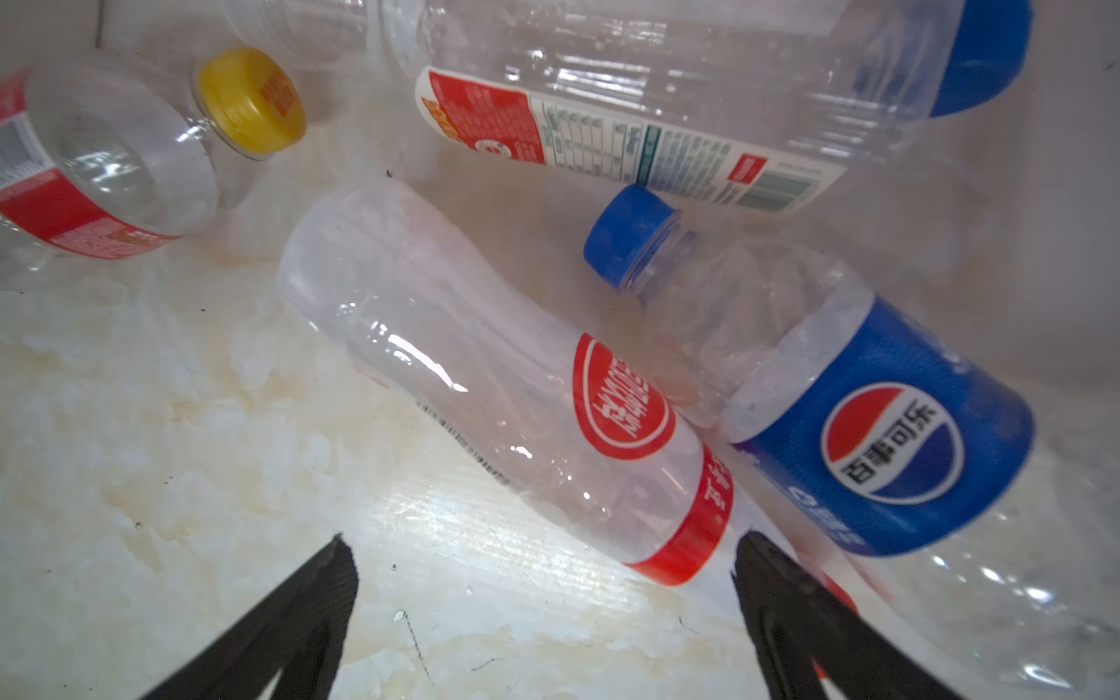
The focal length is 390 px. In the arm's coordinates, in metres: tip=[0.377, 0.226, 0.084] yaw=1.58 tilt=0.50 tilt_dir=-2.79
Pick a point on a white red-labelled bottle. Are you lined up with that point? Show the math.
White red-labelled bottle: pixel (391, 283)
Spot straight below the gripper: (552, 516)
Error right in the picture ≈ -0.041 m
Error up in the picture ≈ 0.062 m
Picture right, in the arm's axes = (cos(yaw), sin(yaw)) = (cos(1.58), sin(1.58)) = (-0.009, 1.000)
Picture up, in the arm's axes = (-sin(yaw), cos(yaw)) = (-1.000, -0.009)
Move = error right · picture right + error up · picture up = -0.041 · (-0.009, 1.000) + 0.062 · (-1.000, -0.009) = (-0.062, -0.042) m
Goal = tip + move = (0.377, 0.226) + (-0.062, -0.042) = (0.315, 0.184) m
Distance to move = √((-0.062)² + (-0.042)²) = 0.075 m
Lined up (within 0.02 m)? 0.075 ≥ 0.02, so no
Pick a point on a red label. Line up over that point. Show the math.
Red label: pixel (624, 414)
Spot straight below the gripper: (552, 516)
Error right in the picture ≈ 0.020 m
Error up in the picture ≈ 0.029 m
Picture right, in the arm's axes = (cos(yaw), sin(yaw)) = (cos(1.58), sin(1.58)) = (-0.009, 1.000)
Picture up, in the arm's axes = (-sin(yaw), cos(yaw)) = (-1.000, -0.009)
Move = error right · picture right + error up · picture up = 0.020 · (-0.009, 1.000) + 0.029 · (-1.000, -0.009) = (-0.029, 0.020) m
Goal = tip + move = (0.377, 0.226) + (-0.029, 0.020) = (0.348, 0.246) m
Distance to move = √((-0.029)² + 0.020²) = 0.035 m
Lined up before the move (within 0.02 m)? 0.035 ≥ 0.02, so no
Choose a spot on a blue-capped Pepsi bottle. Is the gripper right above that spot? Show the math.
Blue-capped Pepsi bottle: pixel (974, 521)
Spot straight below the gripper: (552, 516)
Error right in the picture ≈ 0.096 m
Error up in the picture ≈ 0.011 m
Picture right, in the arm's axes = (cos(yaw), sin(yaw)) = (cos(1.58), sin(1.58)) = (-0.009, 1.000)
Picture up, in the arm's axes = (-sin(yaw), cos(yaw)) = (-1.000, -0.009)
Move = error right · picture right + error up · picture up = 0.096 · (-0.009, 1.000) + 0.011 · (-1.000, -0.009) = (-0.012, 0.096) m
Goal = tip + move = (0.377, 0.226) + (-0.012, 0.096) = (0.365, 0.322) m
Distance to move = √((-0.012)² + 0.096²) = 0.097 m
Lined up (within 0.02 m)? 0.097 ≥ 0.02, so no
